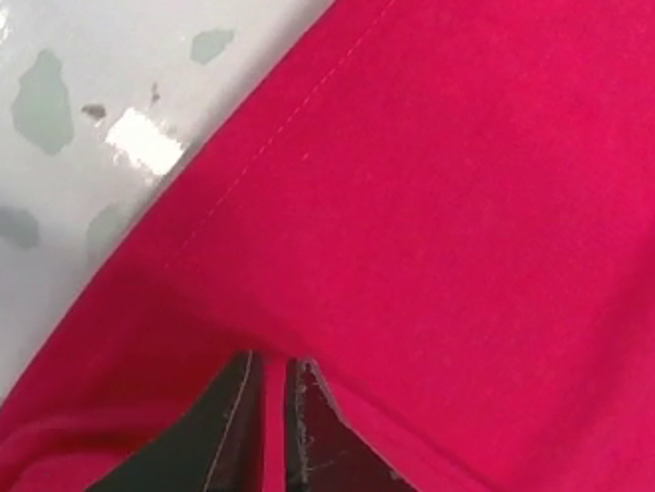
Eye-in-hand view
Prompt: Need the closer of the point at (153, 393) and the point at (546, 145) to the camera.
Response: point at (153, 393)

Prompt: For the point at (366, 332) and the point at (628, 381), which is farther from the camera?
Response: point at (628, 381)

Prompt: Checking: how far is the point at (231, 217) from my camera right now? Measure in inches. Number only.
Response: 7.5

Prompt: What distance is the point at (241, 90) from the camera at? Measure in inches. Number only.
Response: 7.4

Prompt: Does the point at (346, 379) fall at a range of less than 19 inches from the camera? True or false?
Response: true

